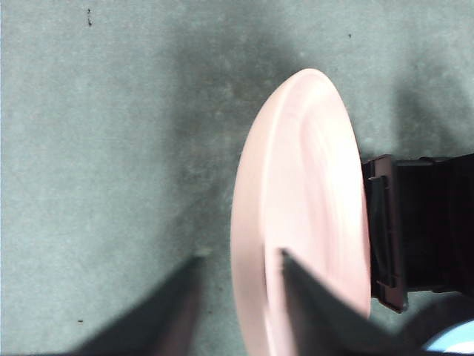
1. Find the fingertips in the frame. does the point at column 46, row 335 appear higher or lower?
lower
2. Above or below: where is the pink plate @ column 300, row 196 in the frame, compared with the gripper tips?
above
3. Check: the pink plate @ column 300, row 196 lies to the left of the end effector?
no
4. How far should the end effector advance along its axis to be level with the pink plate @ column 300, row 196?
0.093m
